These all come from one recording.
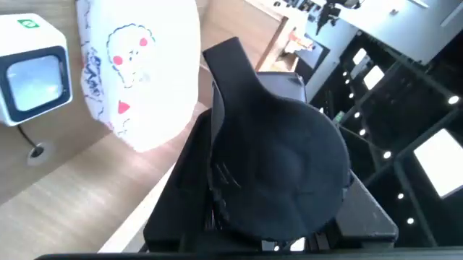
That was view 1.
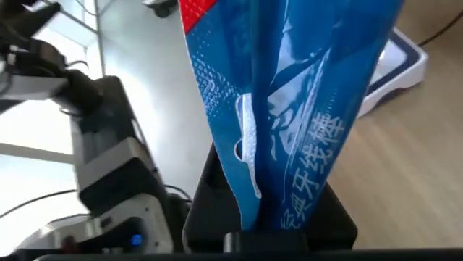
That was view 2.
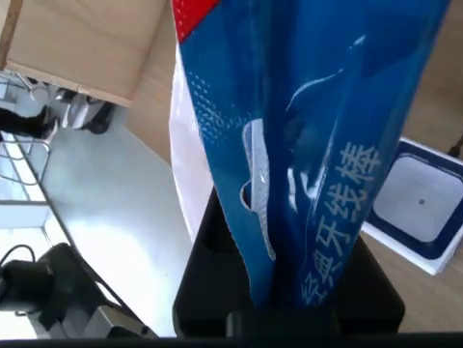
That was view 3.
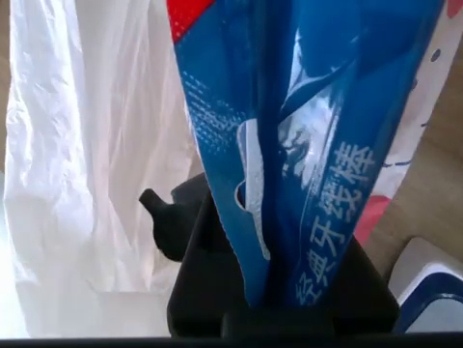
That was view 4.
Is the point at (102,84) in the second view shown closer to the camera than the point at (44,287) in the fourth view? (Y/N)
N.

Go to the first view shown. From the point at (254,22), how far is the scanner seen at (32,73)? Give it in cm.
66.0 cm.

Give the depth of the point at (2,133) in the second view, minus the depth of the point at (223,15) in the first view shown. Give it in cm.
51.0 cm.

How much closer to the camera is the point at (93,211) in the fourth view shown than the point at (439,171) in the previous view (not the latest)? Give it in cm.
7.1 cm.

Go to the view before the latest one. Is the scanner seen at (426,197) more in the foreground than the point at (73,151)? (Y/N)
Y.

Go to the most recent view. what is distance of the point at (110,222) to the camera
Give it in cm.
22.3 cm.

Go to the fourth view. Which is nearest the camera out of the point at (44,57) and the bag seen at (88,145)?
The point at (44,57).

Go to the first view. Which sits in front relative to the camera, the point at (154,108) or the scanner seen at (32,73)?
The scanner seen at (32,73).

